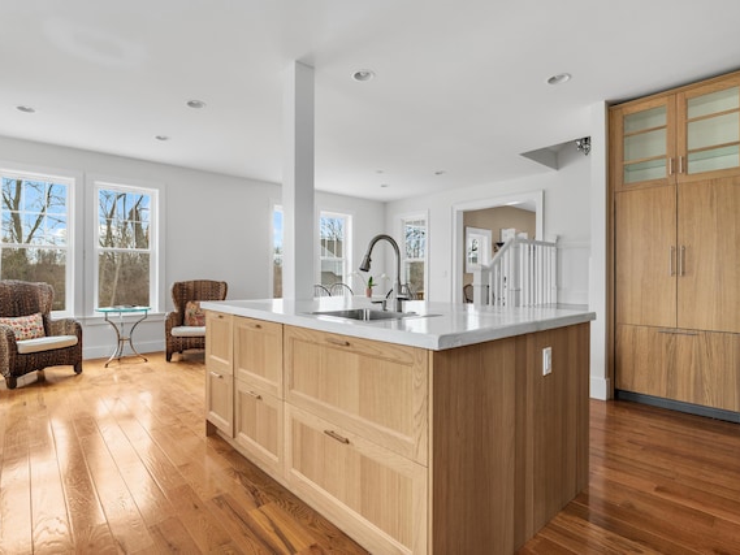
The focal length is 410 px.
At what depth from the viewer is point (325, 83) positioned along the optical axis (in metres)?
3.22

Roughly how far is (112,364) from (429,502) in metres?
4.74

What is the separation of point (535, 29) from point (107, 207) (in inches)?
205

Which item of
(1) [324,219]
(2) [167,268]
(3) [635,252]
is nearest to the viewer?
(3) [635,252]

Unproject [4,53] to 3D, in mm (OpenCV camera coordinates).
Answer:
(-2452, -1501, 2754)

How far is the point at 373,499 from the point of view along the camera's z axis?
57.7 inches

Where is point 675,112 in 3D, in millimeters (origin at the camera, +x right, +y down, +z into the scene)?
(2368, -1280, 3189)

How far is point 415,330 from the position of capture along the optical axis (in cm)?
129

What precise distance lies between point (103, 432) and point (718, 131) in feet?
15.8

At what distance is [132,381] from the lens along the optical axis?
4024mm

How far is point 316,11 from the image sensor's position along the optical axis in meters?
2.33

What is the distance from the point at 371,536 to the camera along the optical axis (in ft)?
4.86

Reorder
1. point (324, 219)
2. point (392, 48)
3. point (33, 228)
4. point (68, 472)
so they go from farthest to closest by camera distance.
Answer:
1. point (324, 219)
2. point (33, 228)
3. point (392, 48)
4. point (68, 472)

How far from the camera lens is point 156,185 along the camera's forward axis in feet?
18.1

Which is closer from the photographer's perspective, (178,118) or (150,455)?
(150,455)

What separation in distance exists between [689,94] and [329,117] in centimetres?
293

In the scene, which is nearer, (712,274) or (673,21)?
(673,21)

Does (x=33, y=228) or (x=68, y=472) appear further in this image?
(x=33, y=228)

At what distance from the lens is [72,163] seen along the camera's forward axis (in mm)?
4897

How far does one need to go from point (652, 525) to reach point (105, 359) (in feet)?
18.3

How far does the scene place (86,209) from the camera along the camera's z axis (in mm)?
5010

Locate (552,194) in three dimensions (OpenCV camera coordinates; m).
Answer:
(2.60, -1.19, 5.88)

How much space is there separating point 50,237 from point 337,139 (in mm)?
3593
